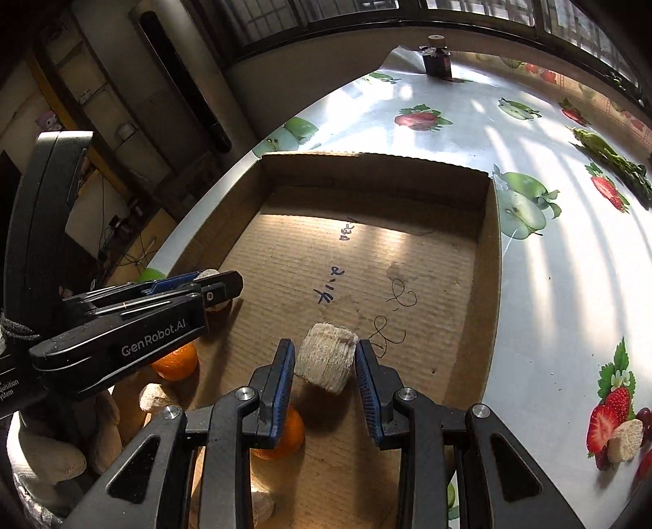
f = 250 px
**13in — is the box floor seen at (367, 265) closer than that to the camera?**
yep

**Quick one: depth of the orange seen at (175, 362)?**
The depth is 139mm.

